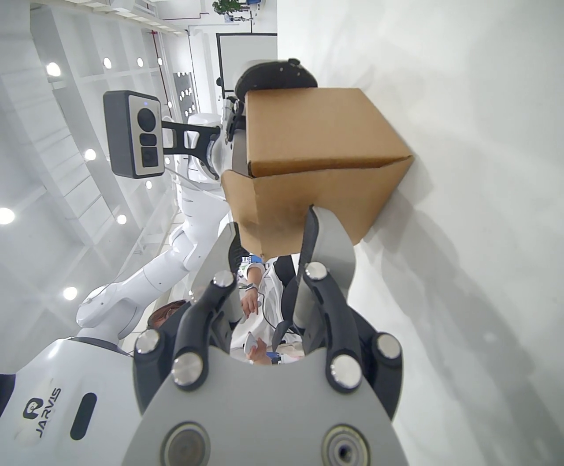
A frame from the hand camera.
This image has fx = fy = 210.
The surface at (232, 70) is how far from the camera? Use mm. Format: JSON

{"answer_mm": 1298}

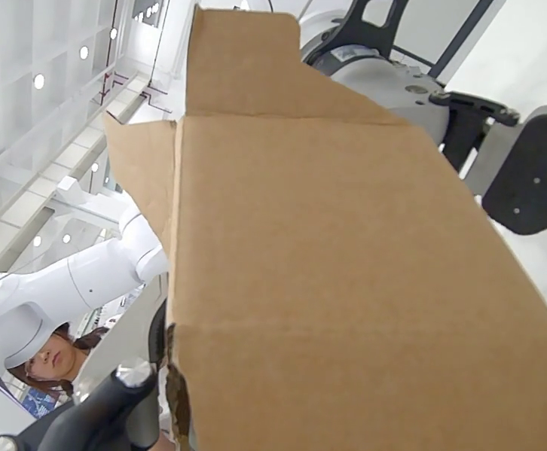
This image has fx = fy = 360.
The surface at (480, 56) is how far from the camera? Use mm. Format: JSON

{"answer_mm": 457}

